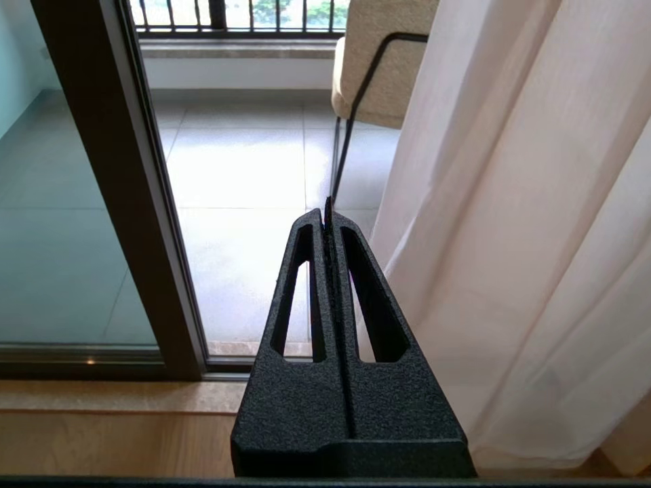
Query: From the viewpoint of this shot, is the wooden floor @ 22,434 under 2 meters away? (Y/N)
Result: Y
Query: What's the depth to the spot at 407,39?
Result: 1.25 meters
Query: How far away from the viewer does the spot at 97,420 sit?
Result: 1.03 meters
